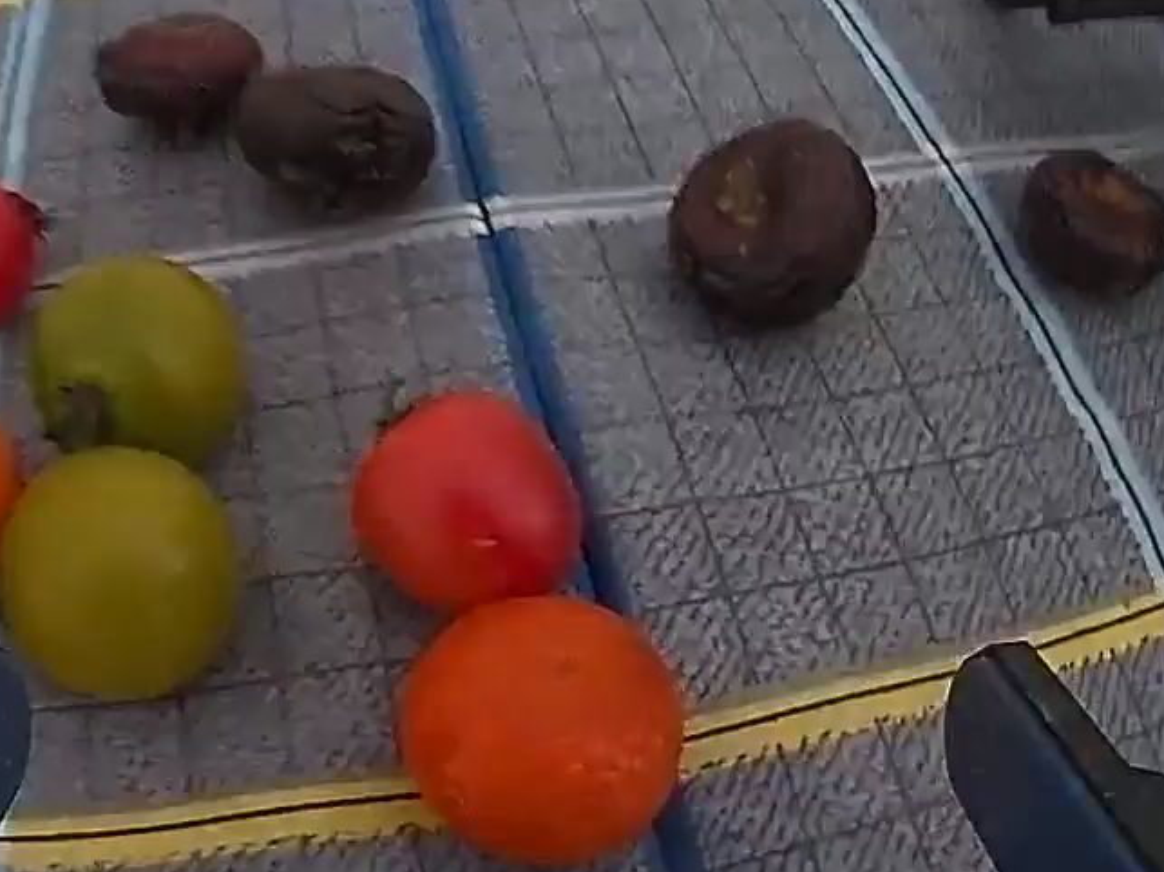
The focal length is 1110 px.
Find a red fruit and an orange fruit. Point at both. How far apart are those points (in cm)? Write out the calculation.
Red fruit: pixel (462, 500), depth ≈ 16.0 cm
Orange fruit: pixel (543, 711), depth ≈ 13.8 cm
Difference across the image ≈ 2.7 cm
Depth difference = 16.0 - 13.8 = 2.2 cm
Distance = sqrt(difference across the image^2 + depth difference^2) = sqrt(2.7^2 + 2.2^2) = 3.5 cm
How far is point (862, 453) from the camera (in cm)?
19.4
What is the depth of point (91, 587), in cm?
14.6
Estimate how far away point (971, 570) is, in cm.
17.9
